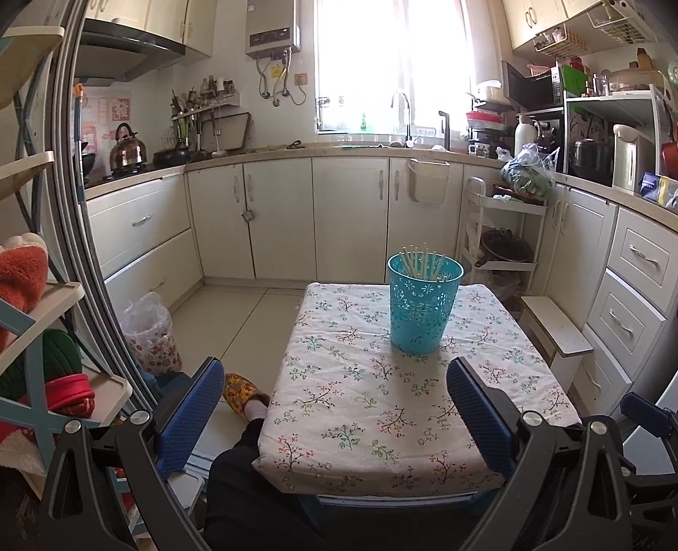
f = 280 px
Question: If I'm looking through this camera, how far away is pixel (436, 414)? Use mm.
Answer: 356

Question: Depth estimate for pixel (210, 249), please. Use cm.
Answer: 151.7

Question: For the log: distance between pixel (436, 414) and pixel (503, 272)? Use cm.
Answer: 110.0

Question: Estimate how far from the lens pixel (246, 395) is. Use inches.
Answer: 30.3

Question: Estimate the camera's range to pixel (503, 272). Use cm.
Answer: 119.8

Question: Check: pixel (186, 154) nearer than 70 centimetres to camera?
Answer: No.

